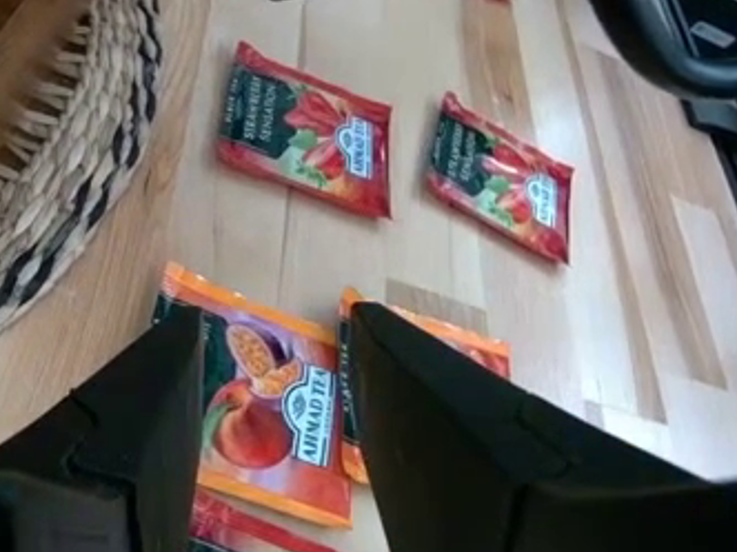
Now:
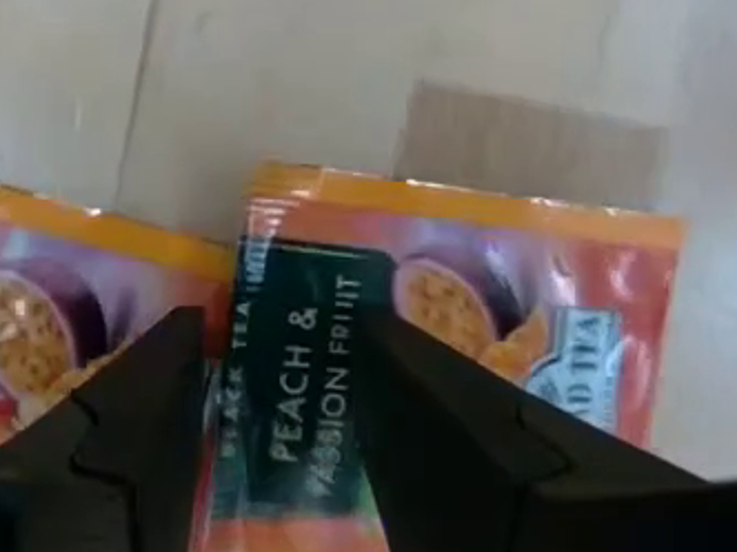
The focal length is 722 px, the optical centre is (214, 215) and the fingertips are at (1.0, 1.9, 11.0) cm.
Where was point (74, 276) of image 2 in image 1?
[267, 331]
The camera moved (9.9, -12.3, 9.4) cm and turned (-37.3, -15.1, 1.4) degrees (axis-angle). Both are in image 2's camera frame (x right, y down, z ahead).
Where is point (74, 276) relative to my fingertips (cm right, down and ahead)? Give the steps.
In image 1: (267, 331)
Lens distortion: small
Corrected for the turn = (267, 331) rotated by (37.3, 15.1, -1.4) degrees = (491, -188)
Parallax in y = -188 - 276 = -464 px
Pixels from centre = -188 - 215 = -403 px
Depth = (focal length * move down - pixels from centre * move ahead) / parallax = (722 * (-12.3) - (-403) * 9.4) / (-464) = (-8880.6 - (-3788.2)) / (-464) = -5092.4 / (-464) = 11.0 cm
Right of the camera = (x - centre x) * depth / focal length = (74 - 214) * 11.0 / 722 = -2.1 cm
Down from the camera = (y - centre y) * depth / focal length = (276 - 215) * 11.0 / 722 = 0.9 cm
From the fingertips = (right, down, depth) - fingertips = (-2.1, 0.9, 11.0) - (1.0, 1.9, 11.0) = (-3.1, -1.0, 0.0) cm
Between the fingers? maybe
